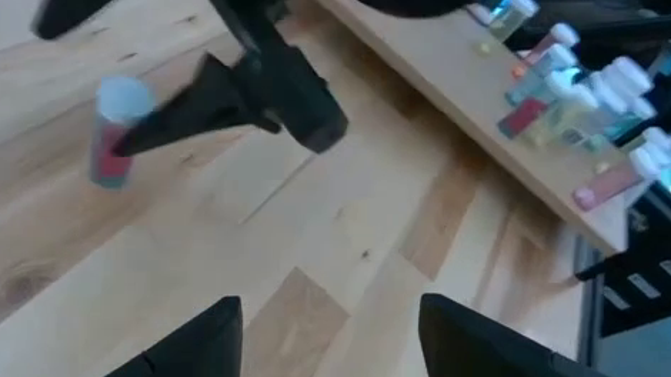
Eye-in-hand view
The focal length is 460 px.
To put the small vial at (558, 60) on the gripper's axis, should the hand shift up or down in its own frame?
up
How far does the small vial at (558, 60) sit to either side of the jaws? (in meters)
right: 0.236 m
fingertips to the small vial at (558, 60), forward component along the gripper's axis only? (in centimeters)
35.3 cm
